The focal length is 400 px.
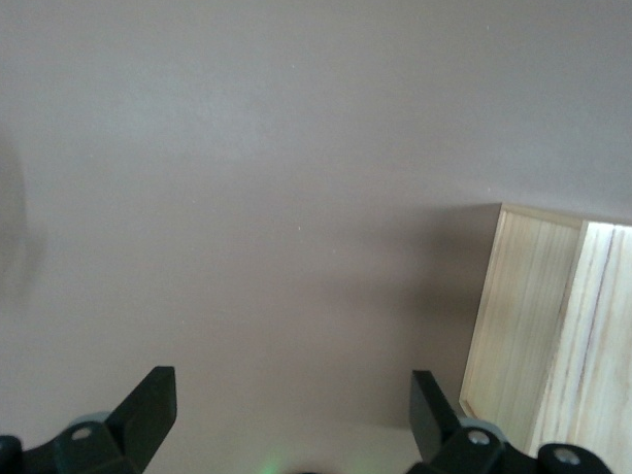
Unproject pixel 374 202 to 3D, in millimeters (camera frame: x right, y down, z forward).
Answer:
(93, -54, 630)

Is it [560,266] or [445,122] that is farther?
[445,122]

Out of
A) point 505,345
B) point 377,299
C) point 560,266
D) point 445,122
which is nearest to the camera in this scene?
point 560,266

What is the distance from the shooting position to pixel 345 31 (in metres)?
0.589

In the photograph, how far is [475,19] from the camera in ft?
1.908

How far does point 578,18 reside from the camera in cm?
57.8

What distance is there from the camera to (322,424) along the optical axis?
2.287ft

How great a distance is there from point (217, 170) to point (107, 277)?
0.853 ft

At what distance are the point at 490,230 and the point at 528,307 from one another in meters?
0.159

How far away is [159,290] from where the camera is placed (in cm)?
66.4

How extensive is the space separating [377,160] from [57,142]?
50.4cm

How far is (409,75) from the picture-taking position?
1.960 feet

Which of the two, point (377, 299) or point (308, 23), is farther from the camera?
point (377, 299)

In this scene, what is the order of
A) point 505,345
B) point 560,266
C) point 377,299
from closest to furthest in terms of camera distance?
point 560,266 < point 505,345 < point 377,299

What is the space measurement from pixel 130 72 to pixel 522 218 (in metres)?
0.617

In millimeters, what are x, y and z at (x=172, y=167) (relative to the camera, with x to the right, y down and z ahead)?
(-225, -109, 630)

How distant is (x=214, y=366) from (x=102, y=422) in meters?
0.605

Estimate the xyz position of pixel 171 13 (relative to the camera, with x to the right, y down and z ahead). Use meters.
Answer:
(-0.213, -0.330, 0.592)

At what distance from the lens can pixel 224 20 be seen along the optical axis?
59.1 cm

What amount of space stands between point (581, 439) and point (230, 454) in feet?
1.817

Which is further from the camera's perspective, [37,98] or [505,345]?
[37,98]

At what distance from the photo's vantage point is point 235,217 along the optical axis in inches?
25.20

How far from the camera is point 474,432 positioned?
0.106 meters
